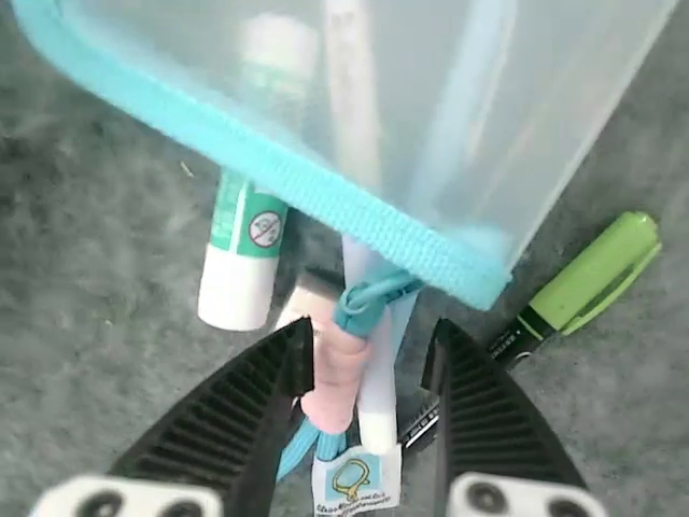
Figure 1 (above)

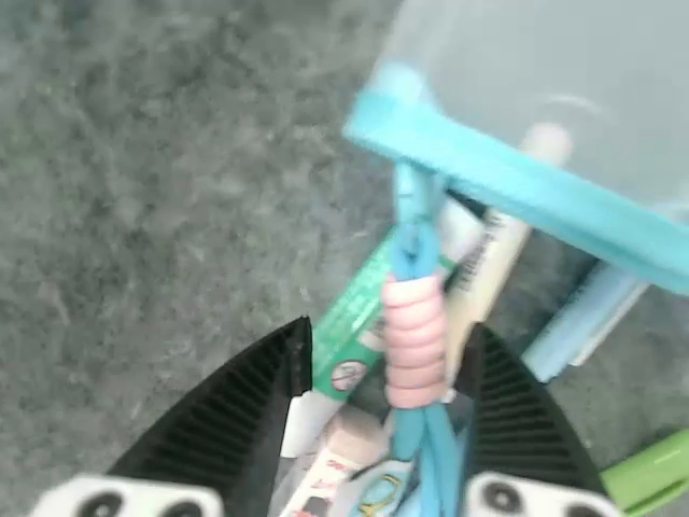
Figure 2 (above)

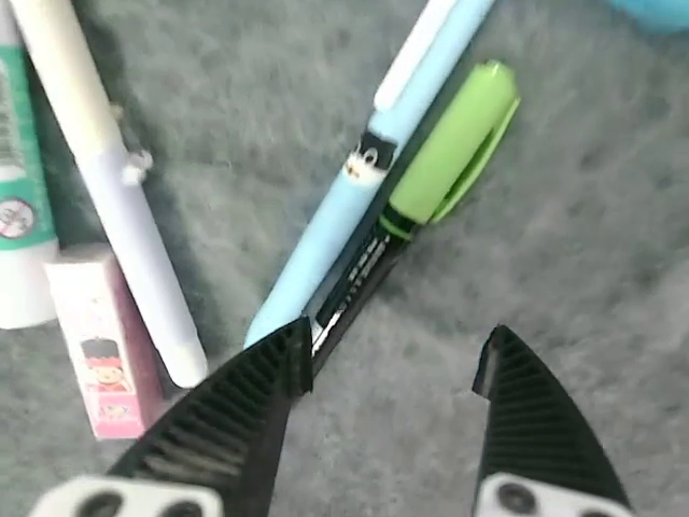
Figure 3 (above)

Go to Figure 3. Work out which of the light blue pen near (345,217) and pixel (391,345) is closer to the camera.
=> the light blue pen near (345,217)
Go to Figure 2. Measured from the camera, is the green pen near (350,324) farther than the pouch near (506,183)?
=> yep
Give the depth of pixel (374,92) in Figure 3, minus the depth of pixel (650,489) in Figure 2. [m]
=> -0.032 m
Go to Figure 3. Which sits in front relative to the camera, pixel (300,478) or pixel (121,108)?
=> pixel (121,108)
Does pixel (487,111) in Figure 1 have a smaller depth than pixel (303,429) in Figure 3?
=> yep
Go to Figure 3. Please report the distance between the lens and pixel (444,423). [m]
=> around 0.158 m
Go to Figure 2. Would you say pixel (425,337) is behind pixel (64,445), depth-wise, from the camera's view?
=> nope
